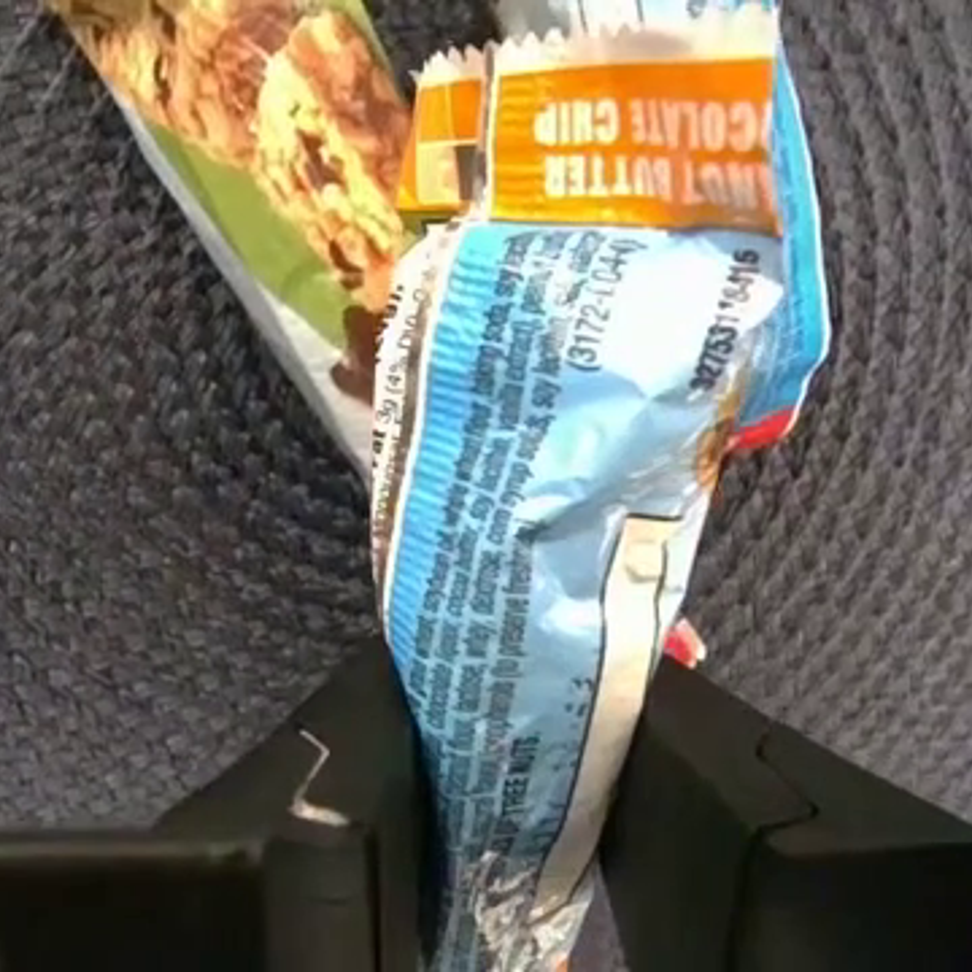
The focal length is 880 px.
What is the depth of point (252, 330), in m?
0.11
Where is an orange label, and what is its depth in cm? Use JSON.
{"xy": [627, 147], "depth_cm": 6.6}
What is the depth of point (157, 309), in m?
0.11
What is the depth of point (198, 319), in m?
0.11
